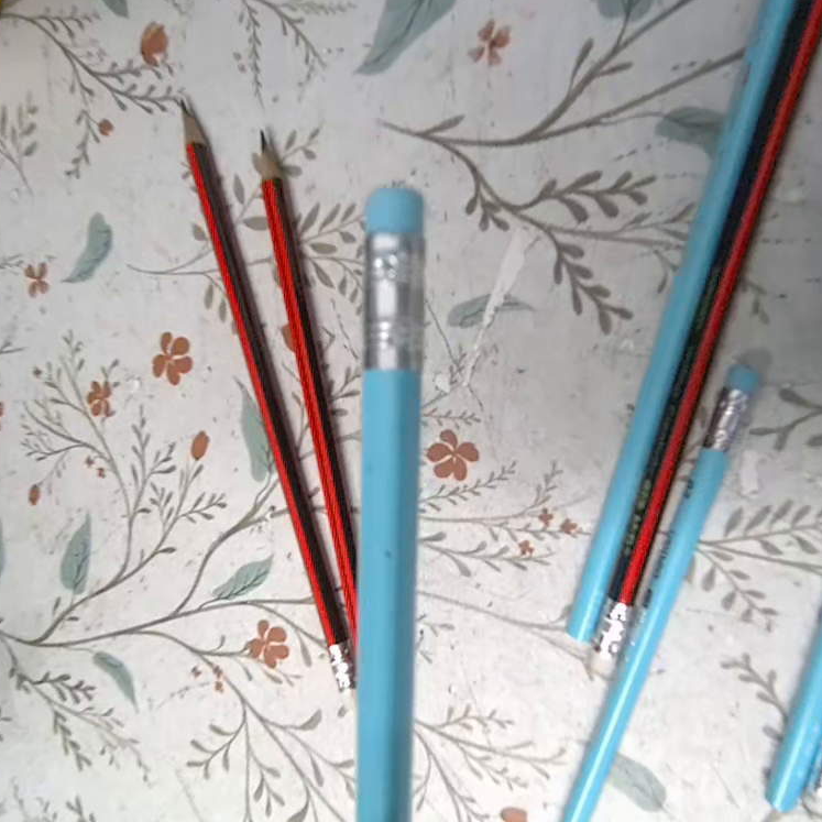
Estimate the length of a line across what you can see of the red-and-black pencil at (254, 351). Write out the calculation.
Real span ≈ 17.7 cm
Endpoints: (183, 104), (350, 682)
Apparent span = sqrt((350 - 183)^2 + (682 - 104)^2) = 602 px
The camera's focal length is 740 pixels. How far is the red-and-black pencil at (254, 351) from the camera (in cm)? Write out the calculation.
Distance = focal length * real span / apparent span = 740 * 17.7 / 602 = 21.8 cm
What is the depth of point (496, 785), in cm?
21.9
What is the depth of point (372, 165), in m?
0.213
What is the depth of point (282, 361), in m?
0.233
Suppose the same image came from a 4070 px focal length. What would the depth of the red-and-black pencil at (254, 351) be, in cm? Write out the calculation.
Distance = focal length * real span / apparent span = 4070 * 17.7 / 602 = 119.7 cm
